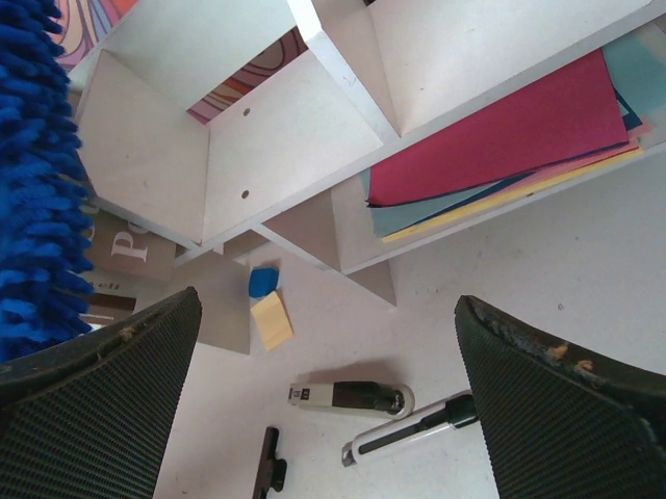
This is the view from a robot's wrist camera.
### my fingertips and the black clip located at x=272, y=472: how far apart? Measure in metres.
0.429

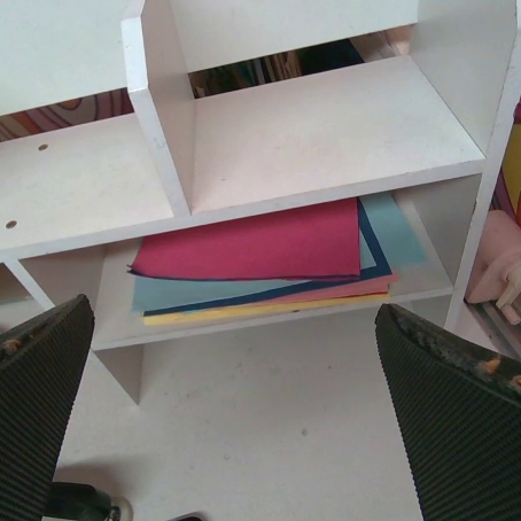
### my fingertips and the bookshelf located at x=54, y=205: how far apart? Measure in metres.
0.227

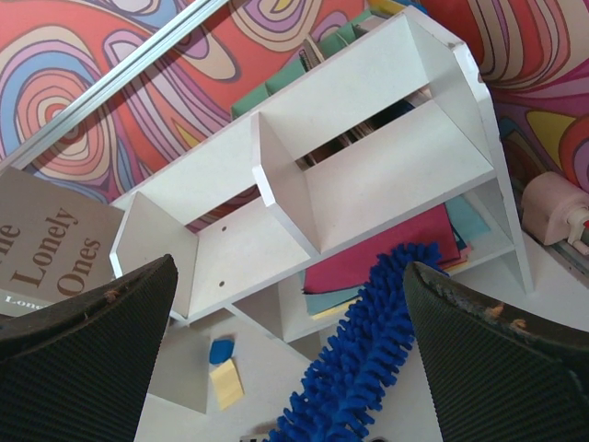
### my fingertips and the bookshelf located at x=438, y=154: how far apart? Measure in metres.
0.288

